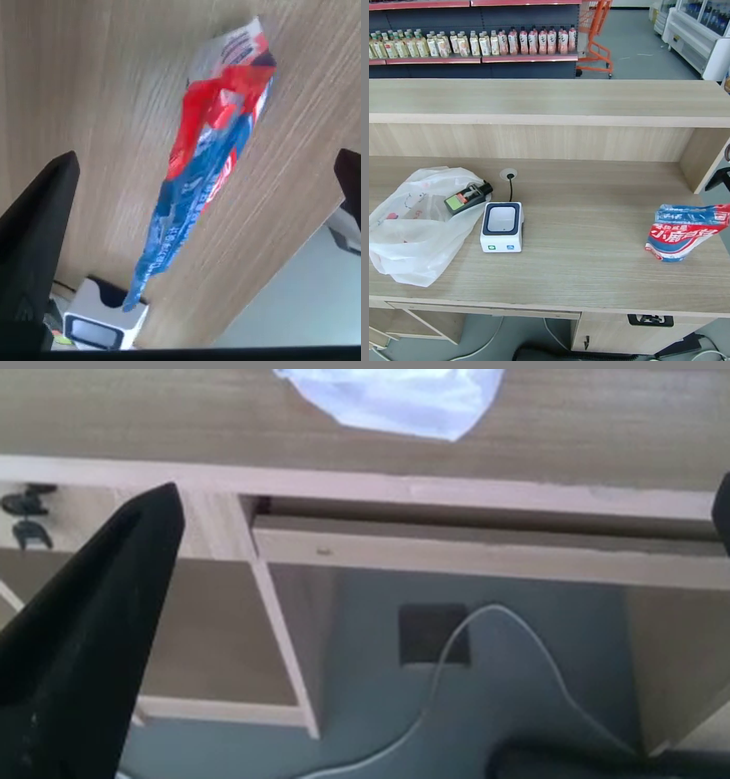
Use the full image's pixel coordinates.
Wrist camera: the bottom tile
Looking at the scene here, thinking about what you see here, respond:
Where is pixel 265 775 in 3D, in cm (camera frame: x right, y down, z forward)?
(-14.3, 29.3, 102.4)

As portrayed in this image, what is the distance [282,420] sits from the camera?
45.2cm

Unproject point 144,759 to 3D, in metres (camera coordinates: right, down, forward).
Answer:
(-0.325, 0.273, 1.045)

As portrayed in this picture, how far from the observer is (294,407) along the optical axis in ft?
1.499

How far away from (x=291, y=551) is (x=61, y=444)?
0.183 meters

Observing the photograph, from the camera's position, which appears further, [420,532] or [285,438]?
[420,532]

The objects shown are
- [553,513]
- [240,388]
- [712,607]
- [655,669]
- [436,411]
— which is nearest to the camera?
[436,411]

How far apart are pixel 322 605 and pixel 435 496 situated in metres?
0.542

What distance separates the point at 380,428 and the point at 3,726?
366 mm

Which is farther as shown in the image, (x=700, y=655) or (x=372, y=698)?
(x=372, y=698)

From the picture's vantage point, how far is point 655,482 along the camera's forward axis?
0.422 meters

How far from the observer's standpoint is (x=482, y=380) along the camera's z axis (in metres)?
0.425

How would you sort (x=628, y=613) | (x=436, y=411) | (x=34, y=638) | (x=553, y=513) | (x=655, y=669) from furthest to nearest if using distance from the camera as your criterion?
(x=628, y=613)
(x=655, y=669)
(x=553, y=513)
(x=436, y=411)
(x=34, y=638)

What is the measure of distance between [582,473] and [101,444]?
30.6 centimetres

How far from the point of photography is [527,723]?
1.047 metres

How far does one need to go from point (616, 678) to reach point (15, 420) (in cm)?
91.9

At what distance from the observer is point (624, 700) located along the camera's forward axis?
1.059 meters

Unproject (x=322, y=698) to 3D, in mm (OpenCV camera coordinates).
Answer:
(-65, 191, 1070)

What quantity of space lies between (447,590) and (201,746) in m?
0.457

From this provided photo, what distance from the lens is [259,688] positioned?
3.191 feet

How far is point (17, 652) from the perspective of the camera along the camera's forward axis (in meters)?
0.089

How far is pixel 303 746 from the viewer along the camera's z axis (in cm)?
104.2

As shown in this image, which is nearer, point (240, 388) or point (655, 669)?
point (240, 388)
